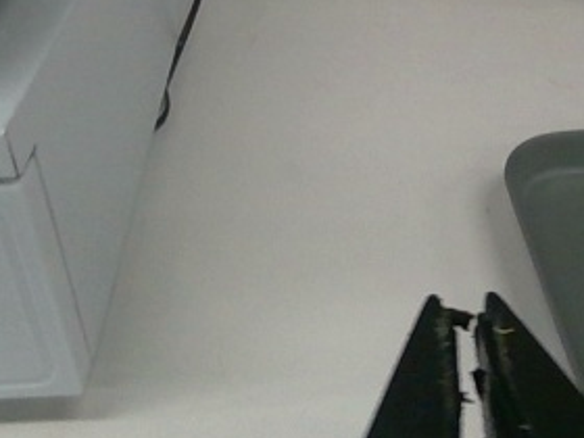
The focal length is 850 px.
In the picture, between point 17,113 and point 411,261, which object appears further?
point 411,261

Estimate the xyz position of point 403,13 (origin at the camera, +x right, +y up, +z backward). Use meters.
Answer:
(0.072, 0.134, -0.535)

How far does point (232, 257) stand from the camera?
0.349 m

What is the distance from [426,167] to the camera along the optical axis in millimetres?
391

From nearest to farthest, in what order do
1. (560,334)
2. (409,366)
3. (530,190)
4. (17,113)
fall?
(409,366) < (17,113) < (560,334) < (530,190)

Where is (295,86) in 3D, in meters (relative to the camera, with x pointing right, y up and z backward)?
(0.002, 0.073, -0.461)

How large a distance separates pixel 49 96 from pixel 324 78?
24.5 cm

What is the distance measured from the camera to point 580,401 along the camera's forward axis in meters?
0.079

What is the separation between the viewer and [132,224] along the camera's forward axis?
370mm

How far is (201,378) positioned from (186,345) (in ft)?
0.058

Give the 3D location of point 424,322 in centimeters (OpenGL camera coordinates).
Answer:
(1.4, -1.1, -9.3)

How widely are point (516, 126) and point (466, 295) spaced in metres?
0.130

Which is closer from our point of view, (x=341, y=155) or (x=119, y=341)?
(x=119, y=341)

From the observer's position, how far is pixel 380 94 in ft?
1.474

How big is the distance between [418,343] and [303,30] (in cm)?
45.2

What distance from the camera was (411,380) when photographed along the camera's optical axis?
0.273 ft

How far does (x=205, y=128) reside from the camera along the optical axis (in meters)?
0.431

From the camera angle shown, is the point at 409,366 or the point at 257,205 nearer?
the point at 409,366

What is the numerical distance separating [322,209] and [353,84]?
116mm

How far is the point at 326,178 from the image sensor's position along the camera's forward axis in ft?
1.278

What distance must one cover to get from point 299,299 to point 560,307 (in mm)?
97

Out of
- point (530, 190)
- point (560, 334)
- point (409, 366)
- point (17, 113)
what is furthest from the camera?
point (530, 190)

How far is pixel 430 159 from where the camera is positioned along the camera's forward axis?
0.397 m
